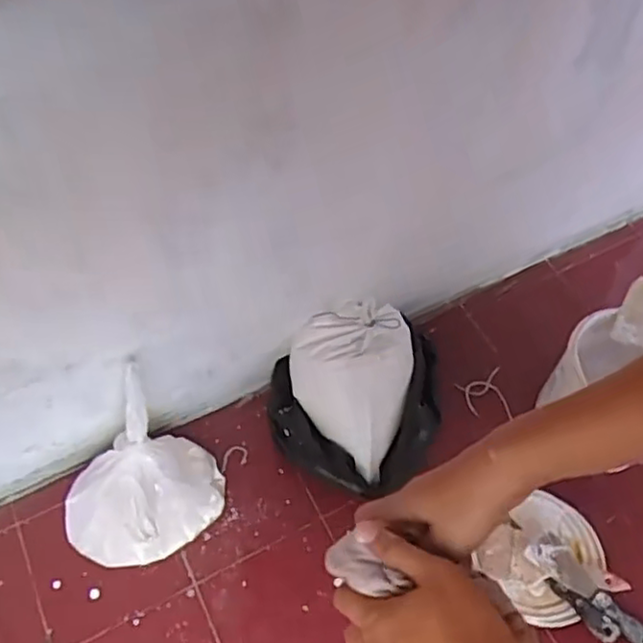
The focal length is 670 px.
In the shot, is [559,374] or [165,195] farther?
[559,374]

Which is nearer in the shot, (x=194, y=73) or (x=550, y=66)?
(x=194, y=73)

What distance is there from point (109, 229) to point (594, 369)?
728 mm

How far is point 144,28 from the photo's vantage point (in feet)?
1.855

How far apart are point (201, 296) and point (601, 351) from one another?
2.000 ft

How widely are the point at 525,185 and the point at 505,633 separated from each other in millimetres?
818

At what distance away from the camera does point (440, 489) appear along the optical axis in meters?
0.461

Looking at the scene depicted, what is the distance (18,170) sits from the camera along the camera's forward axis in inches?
23.51

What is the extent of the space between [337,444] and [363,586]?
585 mm

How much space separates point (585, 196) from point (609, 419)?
861mm

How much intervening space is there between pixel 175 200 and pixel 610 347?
696 millimetres

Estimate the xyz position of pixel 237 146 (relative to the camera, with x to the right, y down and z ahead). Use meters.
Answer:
(-0.084, -0.175, 0.668)

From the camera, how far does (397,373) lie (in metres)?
1.037

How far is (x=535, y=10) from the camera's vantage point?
77.4 centimetres

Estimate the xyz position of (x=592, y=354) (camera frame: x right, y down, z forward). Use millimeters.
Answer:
(416, 51, 1026)

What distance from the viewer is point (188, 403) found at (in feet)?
3.519

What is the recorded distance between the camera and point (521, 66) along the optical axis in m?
0.828

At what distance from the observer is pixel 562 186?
1.123 metres

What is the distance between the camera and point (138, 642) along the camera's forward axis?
0.914m

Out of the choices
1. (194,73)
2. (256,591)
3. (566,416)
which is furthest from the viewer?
(256,591)

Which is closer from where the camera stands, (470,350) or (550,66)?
(550,66)

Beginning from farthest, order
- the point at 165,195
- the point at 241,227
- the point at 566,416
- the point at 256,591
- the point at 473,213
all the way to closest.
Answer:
the point at 473,213 > the point at 256,591 > the point at 241,227 > the point at 165,195 > the point at 566,416

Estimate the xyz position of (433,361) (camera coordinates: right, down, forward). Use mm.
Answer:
(184, 65, 1098)
